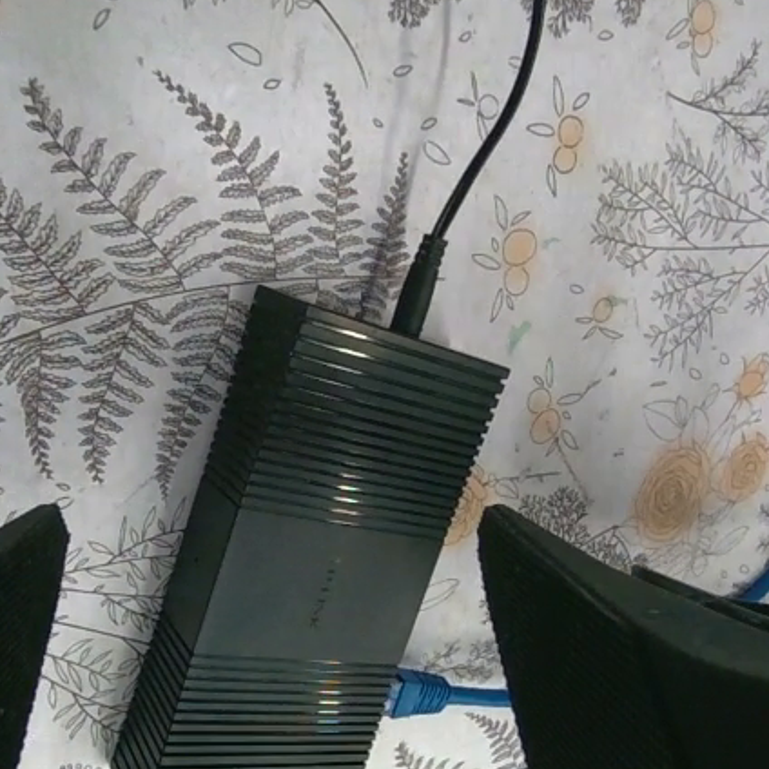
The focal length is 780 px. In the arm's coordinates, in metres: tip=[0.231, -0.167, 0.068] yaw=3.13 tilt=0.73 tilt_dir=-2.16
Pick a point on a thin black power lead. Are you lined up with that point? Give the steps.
Thin black power lead: pixel (419, 287)
Spot straight below the gripper: (176, 428)
Error right in the picture ≈ 0.060 m
Error up in the picture ≈ 0.035 m
Picture right, in the arm's axes = (cos(yaw), sin(yaw)) = (cos(3.13), sin(3.13)) = (-1.000, 0.012)
Picture up, in the arm's axes = (-sin(yaw), cos(yaw)) = (-0.012, -1.000)
Move = error right × picture right + error up × picture up = 0.060 × (-1.000, 0.012) + 0.035 × (-0.012, -1.000) = (-0.060, -0.034) m
New position = tip + move = (0.231, -0.167) + (-0.060, -0.034) = (0.171, -0.201) m
Distance to move = √((-0.060)² + (-0.034)²) = 0.069 m
Lined up (within 0.02 m)? 0.069 ≥ 0.02, so no
